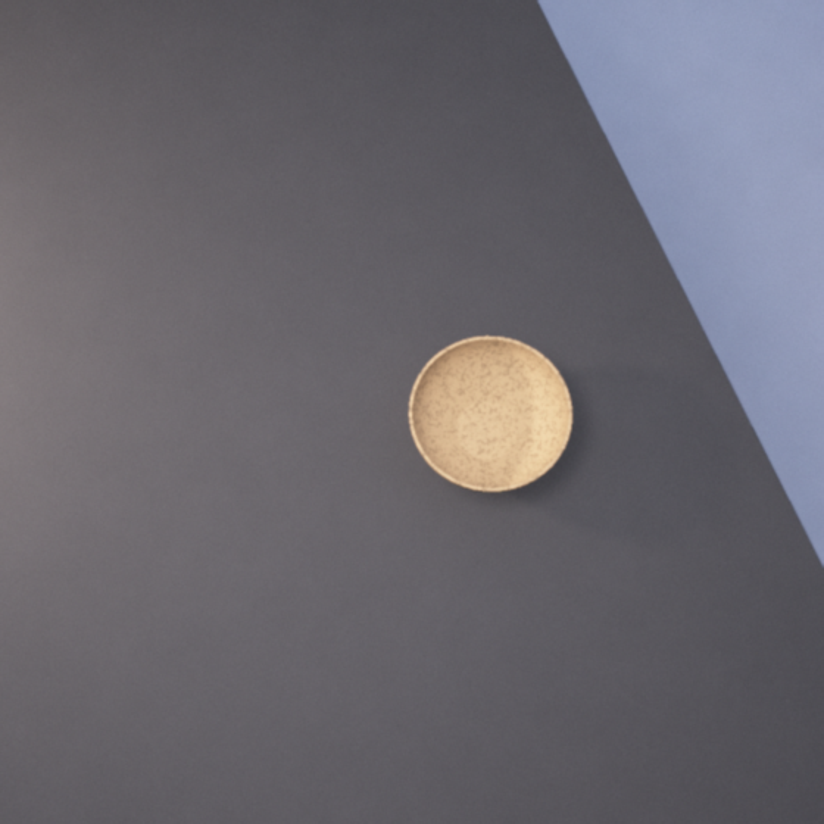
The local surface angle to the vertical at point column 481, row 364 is 40°.
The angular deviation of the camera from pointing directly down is 18°.
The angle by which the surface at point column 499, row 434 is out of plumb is 90°.
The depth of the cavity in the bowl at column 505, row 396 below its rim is 58 mm.
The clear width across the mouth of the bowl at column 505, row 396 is 149 mm.
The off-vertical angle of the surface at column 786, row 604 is 90°.
